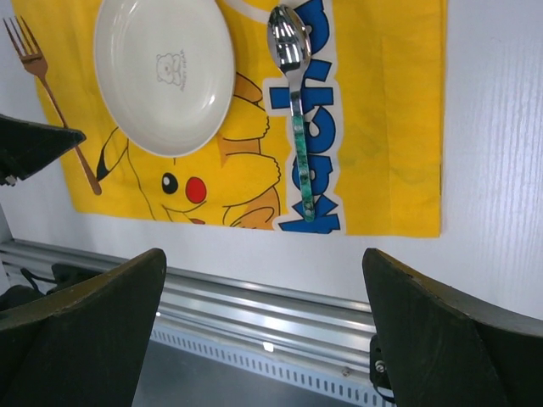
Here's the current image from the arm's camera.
1. Let me know whether the surface at (282, 169) is farther from the camera than 7 in.
A. Yes
B. No
A.
2. Given the surface at (38, 186) and the surface at (235, 262), return the one closer to the camera.
A. the surface at (38, 186)
B. the surface at (235, 262)
B.
3. Which object lies further away from the lens, the surface at (459, 43) or the surface at (204, 116)?
A. the surface at (204, 116)
B. the surface at (459, 43)
A.
4. I'm trying to figure out if the surface at (488, 339) or the surface at (275, 125) is closer to the camera. Which?
A. the surface at (275, 125)
B. the surface at (488, 339)
B.
